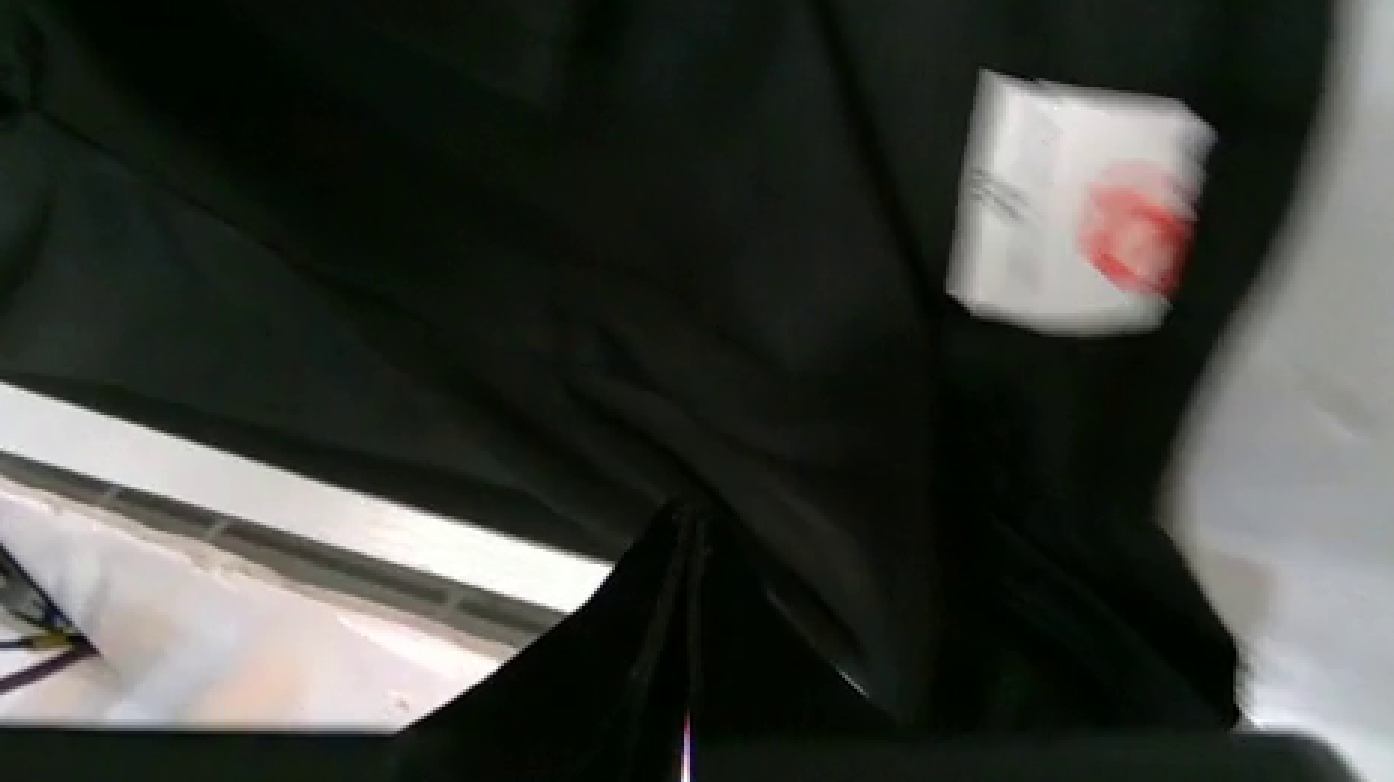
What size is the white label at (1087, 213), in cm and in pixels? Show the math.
Physical size ≈ 2.8 cm
Edges: (959, 193), (1189, 229)
Size in pixels = √((1189 - 959)² + (229 - 193)²) = 233 px
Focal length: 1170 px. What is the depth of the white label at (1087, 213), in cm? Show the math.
Depth = focal length · physical size / size in pixels = 1170 · 2.8 / 233 = 14.1 cm
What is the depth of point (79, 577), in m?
0.431
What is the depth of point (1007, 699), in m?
0.206
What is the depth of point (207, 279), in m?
0.251
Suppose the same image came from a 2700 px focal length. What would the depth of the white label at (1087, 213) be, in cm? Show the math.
Depth = focal length · physical size / size in pixels = 2700 · 2.8 / 233 = 32.4 cm
